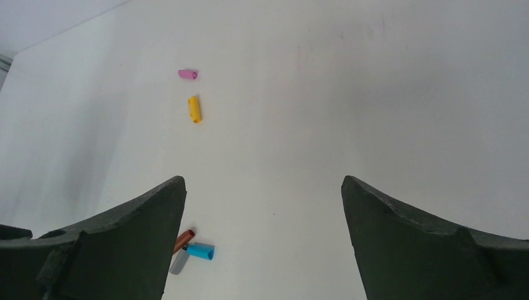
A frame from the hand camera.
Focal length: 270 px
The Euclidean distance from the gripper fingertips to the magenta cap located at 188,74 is 32.2 centimeters.
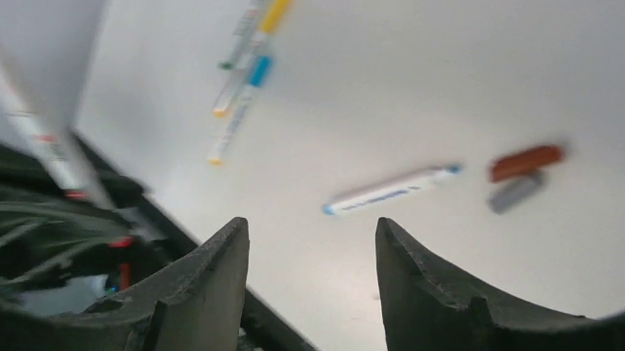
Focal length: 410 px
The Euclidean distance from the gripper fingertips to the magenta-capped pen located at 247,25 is 32.6 centimeters.
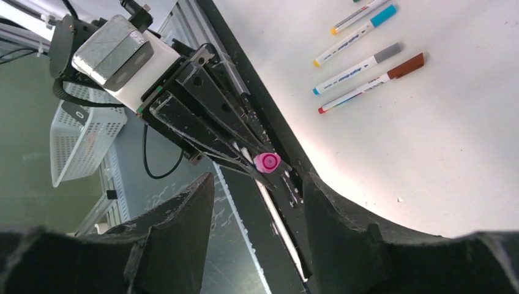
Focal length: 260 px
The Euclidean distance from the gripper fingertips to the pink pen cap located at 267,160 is 7.1 centimeters.
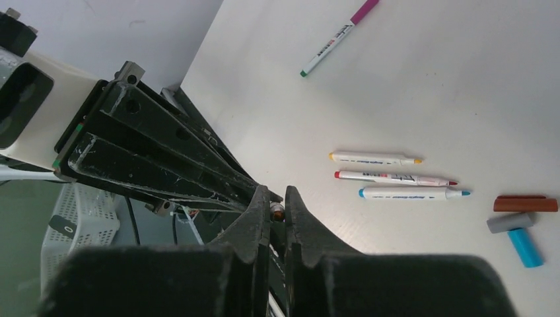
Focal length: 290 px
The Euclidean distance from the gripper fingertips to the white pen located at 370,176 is 21.0 centimeters.
